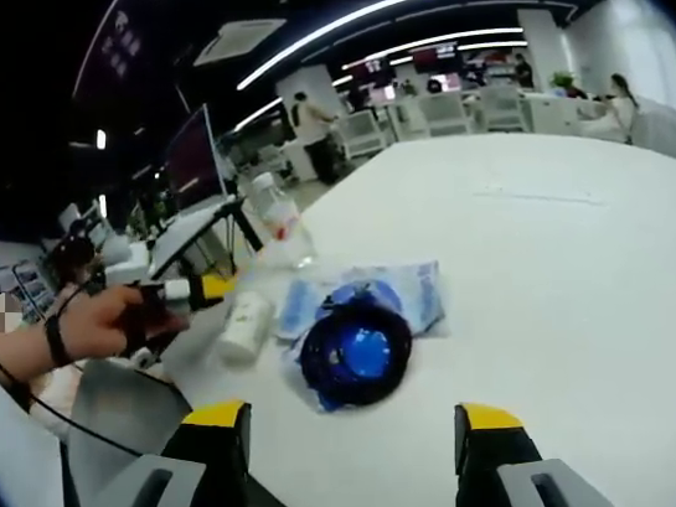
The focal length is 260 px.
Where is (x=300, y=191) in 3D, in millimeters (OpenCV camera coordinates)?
(-534, -900, 3710)

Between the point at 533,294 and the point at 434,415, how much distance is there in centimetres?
17.9

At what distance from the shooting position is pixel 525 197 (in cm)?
40.3

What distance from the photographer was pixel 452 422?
171 millimetres

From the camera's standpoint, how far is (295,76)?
3.803 m

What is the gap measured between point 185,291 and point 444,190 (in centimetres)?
52.8

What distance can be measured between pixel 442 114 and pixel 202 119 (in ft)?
8.235

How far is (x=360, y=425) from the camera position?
0.200m

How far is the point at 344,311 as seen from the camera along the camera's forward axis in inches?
11.22

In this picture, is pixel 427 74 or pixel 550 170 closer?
pixel 550 170

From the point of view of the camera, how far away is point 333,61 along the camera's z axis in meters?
3.644

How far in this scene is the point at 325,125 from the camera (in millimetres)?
3161

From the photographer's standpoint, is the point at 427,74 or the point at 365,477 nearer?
the point at 365,477

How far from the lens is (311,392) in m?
0.251

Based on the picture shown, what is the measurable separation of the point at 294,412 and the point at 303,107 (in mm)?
3416

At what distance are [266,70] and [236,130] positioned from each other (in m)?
1.261

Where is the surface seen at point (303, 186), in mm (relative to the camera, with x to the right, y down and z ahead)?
(-520, -1013, 3858)

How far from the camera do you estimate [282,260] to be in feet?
1.758

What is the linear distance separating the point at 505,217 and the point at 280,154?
159.59 inches

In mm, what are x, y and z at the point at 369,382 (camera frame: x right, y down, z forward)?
(29, 123, 229)

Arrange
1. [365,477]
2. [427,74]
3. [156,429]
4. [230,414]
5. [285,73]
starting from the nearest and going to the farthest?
1. [230,414]
2. [365,477]
3. [156,429]
4. [427,74]
5. [285,73]

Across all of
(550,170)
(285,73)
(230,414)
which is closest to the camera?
(230,414)

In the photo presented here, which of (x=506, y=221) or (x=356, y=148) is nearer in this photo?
(x=506, y=221)
